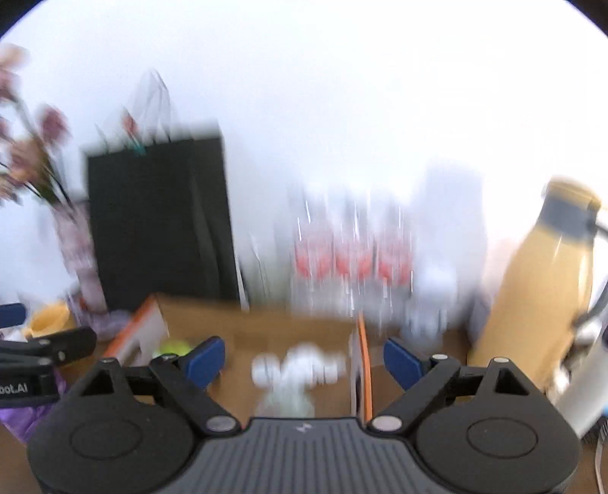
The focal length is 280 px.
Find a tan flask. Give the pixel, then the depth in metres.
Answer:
(540, 293), 0.244 metres

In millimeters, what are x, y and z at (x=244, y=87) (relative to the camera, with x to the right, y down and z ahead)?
(-95, -289, 364)

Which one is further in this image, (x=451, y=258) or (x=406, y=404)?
(x=451, y=258)

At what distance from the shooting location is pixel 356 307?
17.69 inches

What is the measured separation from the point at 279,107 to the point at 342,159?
0.125 metres

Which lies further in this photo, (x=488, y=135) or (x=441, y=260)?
(x=441, y=260)

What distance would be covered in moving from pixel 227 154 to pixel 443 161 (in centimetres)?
34.4

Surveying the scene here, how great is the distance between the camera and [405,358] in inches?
4.23

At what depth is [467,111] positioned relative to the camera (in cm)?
32.8

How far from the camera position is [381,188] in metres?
0.413

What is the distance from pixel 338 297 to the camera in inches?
17.44

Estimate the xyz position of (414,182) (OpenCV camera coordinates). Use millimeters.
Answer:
(169, -141, 398)

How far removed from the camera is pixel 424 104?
0.339 meters

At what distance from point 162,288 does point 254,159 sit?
0.257m

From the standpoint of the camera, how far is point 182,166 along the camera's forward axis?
1.079ft

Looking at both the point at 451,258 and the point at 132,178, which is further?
the point at 451,258

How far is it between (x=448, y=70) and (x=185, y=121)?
1.420 ft

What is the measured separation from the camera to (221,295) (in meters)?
0.456
